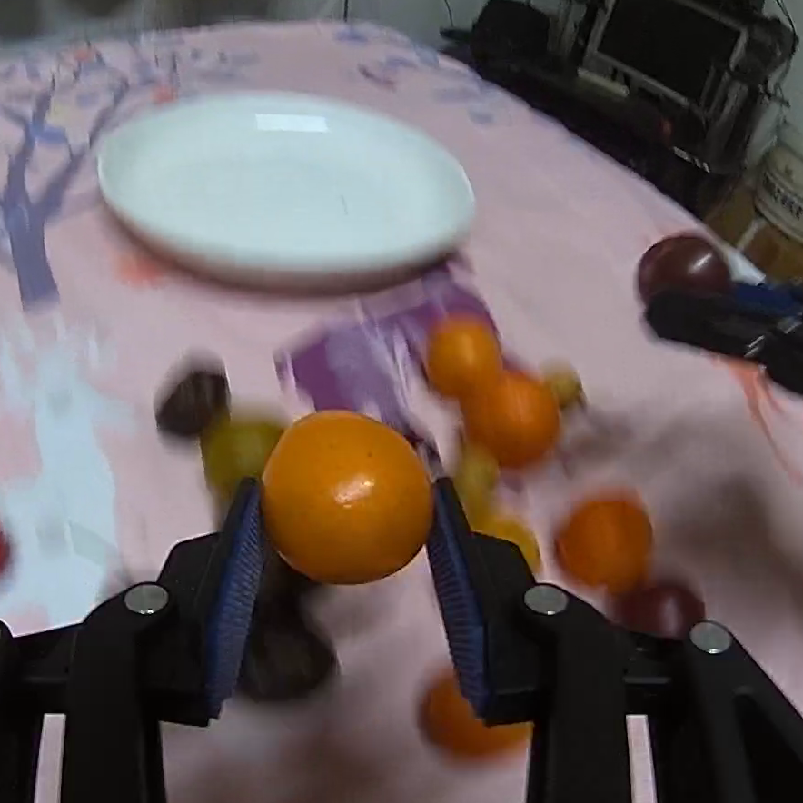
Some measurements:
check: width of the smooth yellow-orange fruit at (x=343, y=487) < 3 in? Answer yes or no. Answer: Yes
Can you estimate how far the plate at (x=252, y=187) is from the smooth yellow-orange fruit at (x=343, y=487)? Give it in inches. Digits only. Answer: 12.6
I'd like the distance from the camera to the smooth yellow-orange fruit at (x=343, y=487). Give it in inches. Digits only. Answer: 4.1
